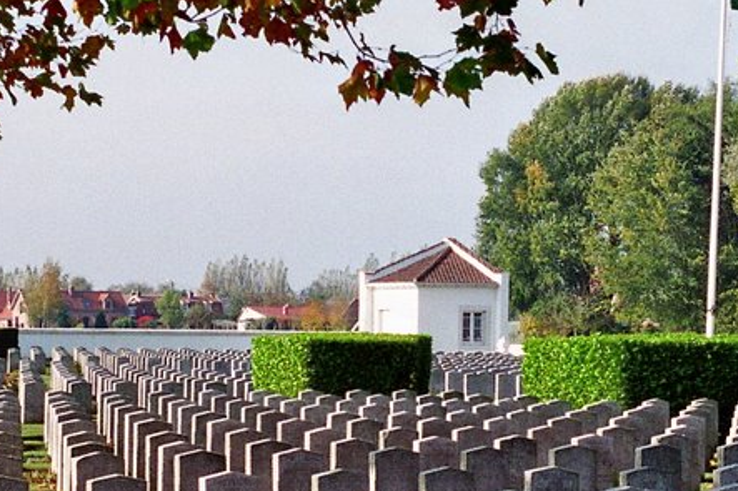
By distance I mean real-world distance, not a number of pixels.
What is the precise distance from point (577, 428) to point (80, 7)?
10633mm

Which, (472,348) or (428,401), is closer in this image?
(428,401)

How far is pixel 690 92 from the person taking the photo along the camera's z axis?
7665 cm

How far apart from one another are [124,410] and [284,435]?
3527 mm

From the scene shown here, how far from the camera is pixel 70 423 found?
1674 cm

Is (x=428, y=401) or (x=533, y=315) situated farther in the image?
(x=533, y=315)

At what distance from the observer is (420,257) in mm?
65516

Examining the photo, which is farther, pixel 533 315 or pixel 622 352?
pixel 533 315

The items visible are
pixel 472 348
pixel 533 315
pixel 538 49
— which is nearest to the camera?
pixel 538 49

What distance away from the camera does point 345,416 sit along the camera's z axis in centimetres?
1776

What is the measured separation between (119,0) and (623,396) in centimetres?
1957

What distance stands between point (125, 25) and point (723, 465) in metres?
5.78

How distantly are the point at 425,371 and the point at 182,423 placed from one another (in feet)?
41.2

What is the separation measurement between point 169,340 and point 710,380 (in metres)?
43.8

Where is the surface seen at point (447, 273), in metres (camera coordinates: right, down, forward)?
(3.07, 1.12, 64.01)

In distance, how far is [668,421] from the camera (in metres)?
19.4

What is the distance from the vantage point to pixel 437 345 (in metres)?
63.6

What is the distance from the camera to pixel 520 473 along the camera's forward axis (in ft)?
43.3

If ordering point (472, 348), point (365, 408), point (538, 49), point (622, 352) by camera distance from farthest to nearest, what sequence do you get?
1. point (472, 348)
2. point (622, 352)
3. point (365, 408)
4. point (538, 49)

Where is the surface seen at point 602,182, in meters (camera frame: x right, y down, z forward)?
(10.39, -2.80, 72.99)

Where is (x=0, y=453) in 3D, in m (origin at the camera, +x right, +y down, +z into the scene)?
(-2.73, 1.54, 11.91)

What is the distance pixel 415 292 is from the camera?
63251mm

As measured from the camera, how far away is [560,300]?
249 feet
